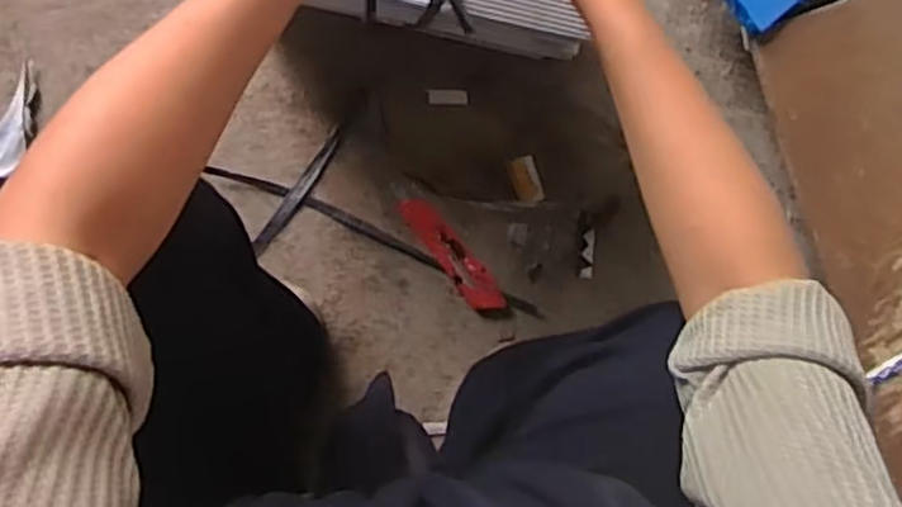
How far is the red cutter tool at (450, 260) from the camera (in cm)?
74.1
